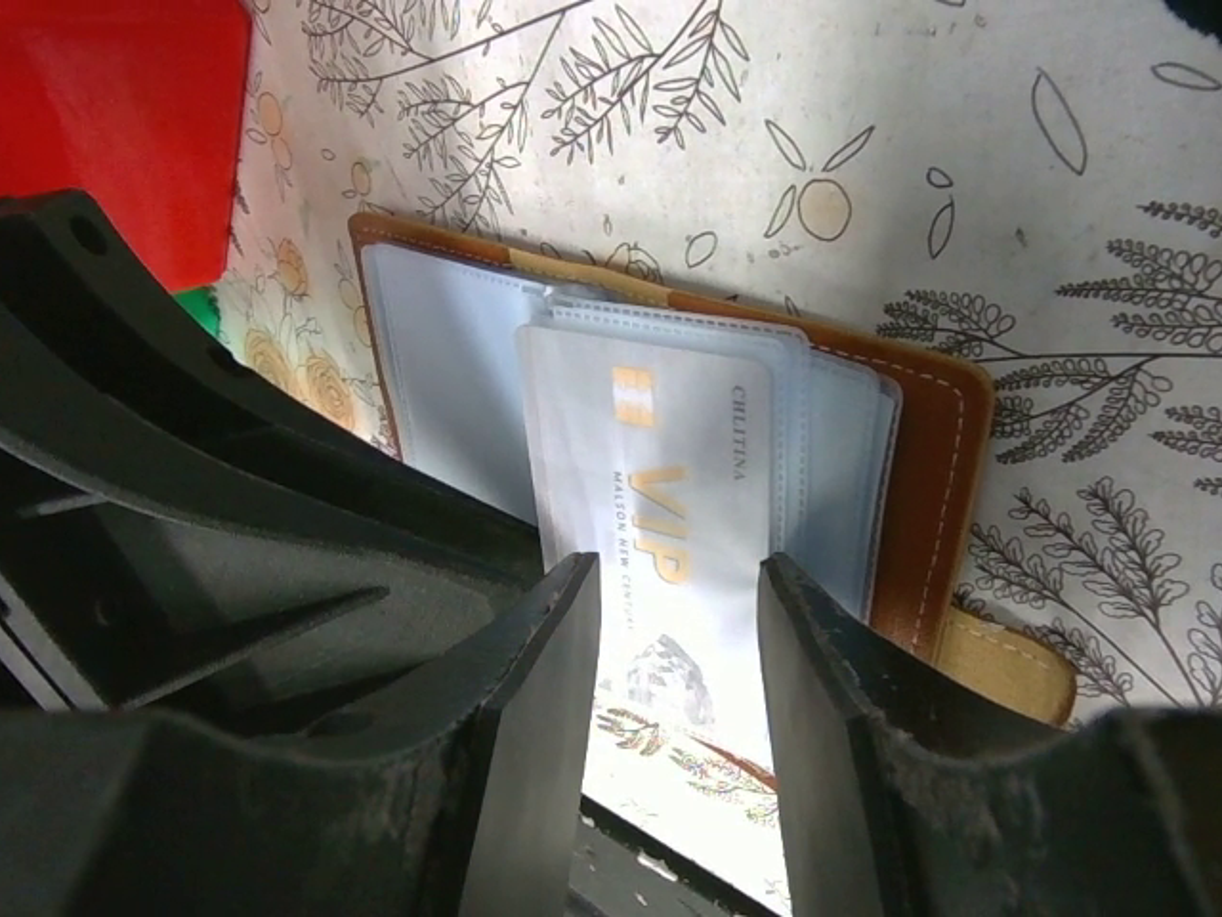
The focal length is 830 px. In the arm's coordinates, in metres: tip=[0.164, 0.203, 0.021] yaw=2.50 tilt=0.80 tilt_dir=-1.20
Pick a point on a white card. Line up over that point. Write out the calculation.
White card: pixel (648, 415)
Where the gripper would land: (712, 546)
Error right in the picture ≈ -0.014 m
Error up in the picture ≈ 0.025 m
Picture right, in the arm's axes = (cos(yaw), sin(yaw)) = (cos(2.50), sin(2.50)) = (-0.801, 0.598)
Picture up, in the arm's axes = (-sin(yaw), cos(yaw)) = (-0.598, -0.801)
Move = error right × picture right + error up × picture up = -0.014 × (-0.801, 0.598) + 0.025 × (-0.598, -0.801) = (-0.004, -0.028) m
Target = tip + move = (0.164, 0.203) + (-0.004, -0.028) = (0.160, 0.175) m
Distance to move = √((-0.004)² + (-0.028)²) = 0.028 m
Lined up before the move (within 0.02 m)? 0.028 ≥ 0.02, so no
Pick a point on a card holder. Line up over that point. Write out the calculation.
Card holder: pixel (986, 654)
Where the gripper would land: (712, 546)
Error right in the picture ≈ 0.050 m
Error up in the picture ≈ -0.004 m
Picture right, in the arm's axes = (cos(yaw), sin(yaw)) = (cos(2.50), sin(2.50)) = (-0.801, 0.598)
Picture up, in the arm's axes = (-sin(yaw), cos(yaw)) = (-0.598, -0.801)
Move = error right × picture right + error up × picture up = 0.050 × (-0.801, 0.598) + (-0.004) × (-0.598, -0.801) = (-0.038, 0.033) m
Target = tip + move = (0.164, 0.203) + (-0.038, 0.033) = (0.126, 0.236) m
Distance to move = √((-0.038)² + 0.033²) = 0.050 m
Lined up before the move (within 0.02 m)? 0.050 ≥ 0.02, so no
